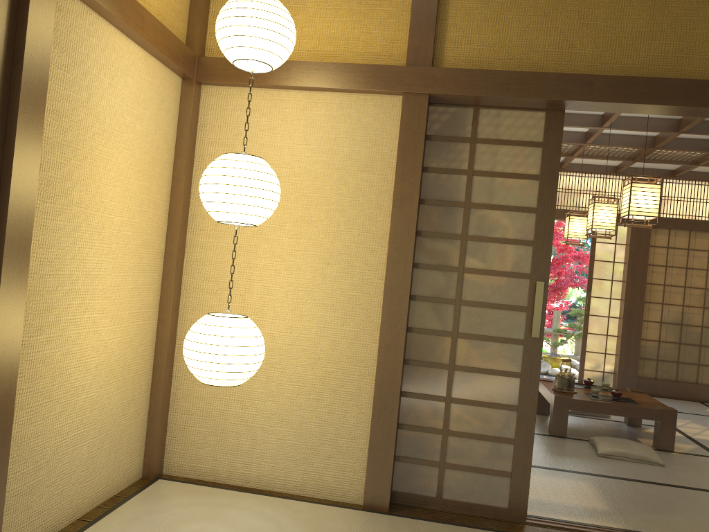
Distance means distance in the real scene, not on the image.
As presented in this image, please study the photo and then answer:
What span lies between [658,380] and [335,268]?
21.1 feet

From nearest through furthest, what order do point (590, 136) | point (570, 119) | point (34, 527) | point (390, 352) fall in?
point (34, 527) → point (390, 352) → point (570, 119) → point (590, 136)

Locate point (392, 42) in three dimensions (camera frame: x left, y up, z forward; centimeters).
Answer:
(-21, 122, 336)

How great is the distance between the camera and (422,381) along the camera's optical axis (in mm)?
3418

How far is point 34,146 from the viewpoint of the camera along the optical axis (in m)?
2.22

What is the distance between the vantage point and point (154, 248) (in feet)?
10.8

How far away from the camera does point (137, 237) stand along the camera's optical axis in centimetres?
311

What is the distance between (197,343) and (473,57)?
2.07 metres

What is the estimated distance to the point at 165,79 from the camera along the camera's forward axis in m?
3.24

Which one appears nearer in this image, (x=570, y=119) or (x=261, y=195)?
(x=261, y=195)

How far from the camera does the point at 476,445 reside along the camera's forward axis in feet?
11.0

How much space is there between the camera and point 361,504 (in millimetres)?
3320

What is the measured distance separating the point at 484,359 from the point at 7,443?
2.28m

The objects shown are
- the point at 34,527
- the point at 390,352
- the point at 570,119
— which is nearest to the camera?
the point at 34,527

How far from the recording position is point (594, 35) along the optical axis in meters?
3.20

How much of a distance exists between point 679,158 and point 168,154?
6.27m

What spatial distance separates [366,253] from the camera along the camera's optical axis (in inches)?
132

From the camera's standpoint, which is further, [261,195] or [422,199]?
[422,199]

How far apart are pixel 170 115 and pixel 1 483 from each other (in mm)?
1976

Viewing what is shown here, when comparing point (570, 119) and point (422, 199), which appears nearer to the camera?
point (422, 199)

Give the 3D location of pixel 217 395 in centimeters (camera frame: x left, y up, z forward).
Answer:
(77, -73, 346)

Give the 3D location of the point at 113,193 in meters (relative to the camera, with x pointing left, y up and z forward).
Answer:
(1.12, 0.34, 2.86)

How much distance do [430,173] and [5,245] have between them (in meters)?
2.14
